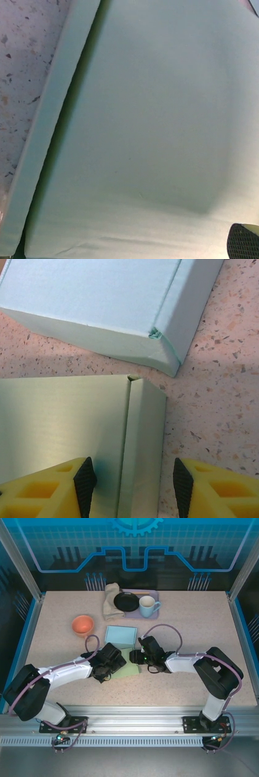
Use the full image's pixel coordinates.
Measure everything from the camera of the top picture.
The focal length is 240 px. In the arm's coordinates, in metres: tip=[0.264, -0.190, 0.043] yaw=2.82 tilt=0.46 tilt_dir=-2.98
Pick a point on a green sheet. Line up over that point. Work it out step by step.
Green sheet: at (158, 123)
Where the gripper would land: (88, 201)
Error right in the image ~ 0.040 m
Error up in the image ~ 0.036 m
Image right, in the arm's axes = (cos(yaw), sin(yaw)) = (cos(2.82), sin(2.82)) = (-0.949, 0.316)
Image up, in the arm's axes = (-sin(yaw), cos(yaw)) = (-0.316, -0.949)
Move = error right * image right + error up * image up = 0.040 * (-0.949, 0.316) + 0.036 * (-0.316, -0.949) = (-0.049, -0.022) m
Target = tip + move = (0.264, -0.190) + (-0.049, -0.022) = (0.215, -0.212) m
Length of the move = sqrt((-0.049)**2 + (-0.022)**2) = 0.054 m
Already lined up (within 0.02 m)? 0.054 >= 0.02, so no
